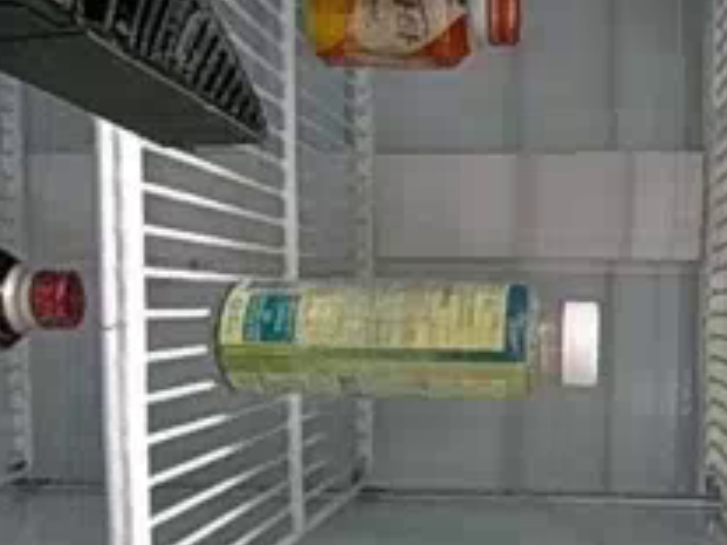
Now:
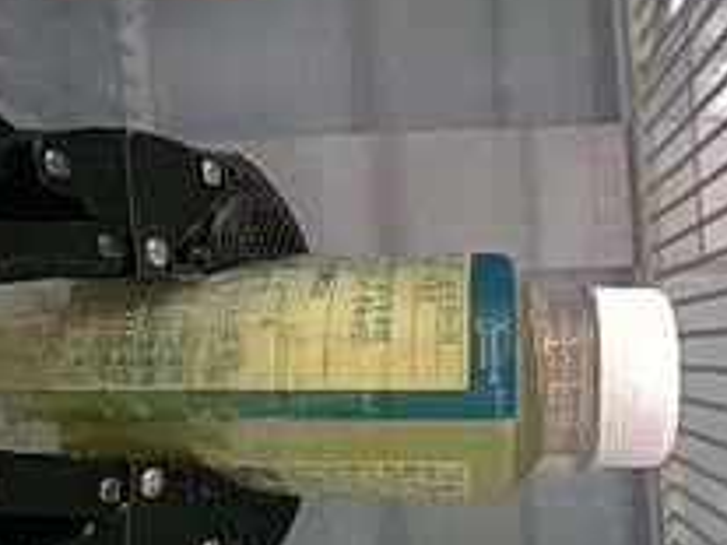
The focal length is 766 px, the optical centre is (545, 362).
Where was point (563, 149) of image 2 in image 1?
[655, 171]
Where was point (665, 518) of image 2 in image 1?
[706, 445]
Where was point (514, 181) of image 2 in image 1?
[617, 192]
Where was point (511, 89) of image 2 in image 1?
[621, 123]
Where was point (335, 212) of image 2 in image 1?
[489, 208]
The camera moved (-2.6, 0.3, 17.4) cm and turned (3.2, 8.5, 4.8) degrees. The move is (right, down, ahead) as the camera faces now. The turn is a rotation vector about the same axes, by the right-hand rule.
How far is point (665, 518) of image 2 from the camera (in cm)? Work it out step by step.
Match in image 1: (706, 445)
Lens distortion: small
Without the rotation = (706, 445) rotated by (-3.2, -8.5, -4.8) degrees = (599, 478)
Shift in x = 599 - 665 = -66 px
Pixels from centre = 599 - 545 = 54 px
Depth = (focal length * move right - pixels from centre * move ahead) / shift = (766 * (-2.6) - 54 * 17.4) / (-66) = (-1991.6 - 939.6) / (-66) = -2931.2 / (-66) = 44.4 cm
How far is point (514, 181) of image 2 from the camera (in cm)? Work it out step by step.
Match in image 1: (617, 192)
Lens distortion: small
Without the rotation = (617, 192) rotated by (-3.2, -8.5, -4.8) degrees = (491, 236)
Shift in y = 236 - 181 = 55 px
Pixels from centre = 236 - 362 = -126 px
Depth = (focal length * move down - pixels from centre * move ahead) / shift = (766 * 0.3 - (-126) * 17.4) / 55 = (229.8 - (-2192.4)) / 55 = 2422.2 / 55 = 44.0 cm
